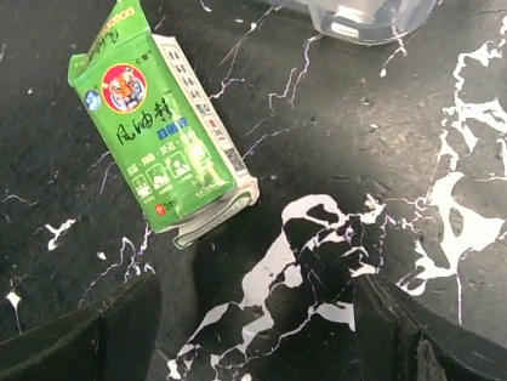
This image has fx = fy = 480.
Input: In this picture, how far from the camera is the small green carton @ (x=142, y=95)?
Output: ~14.7 cm.
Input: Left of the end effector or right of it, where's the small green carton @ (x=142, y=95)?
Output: Left.
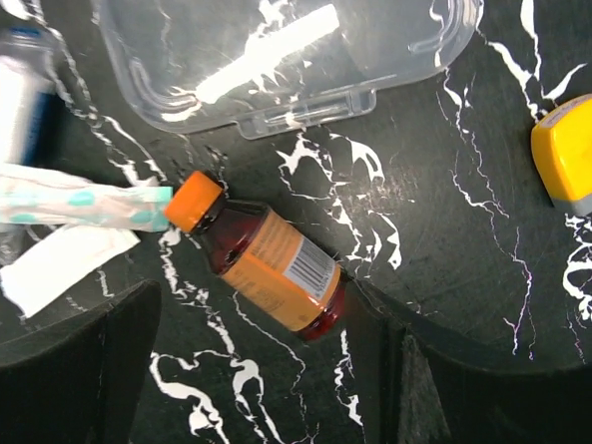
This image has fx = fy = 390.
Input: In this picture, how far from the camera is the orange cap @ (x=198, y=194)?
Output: ~18.3 cm.
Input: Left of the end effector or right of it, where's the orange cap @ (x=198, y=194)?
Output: Left.
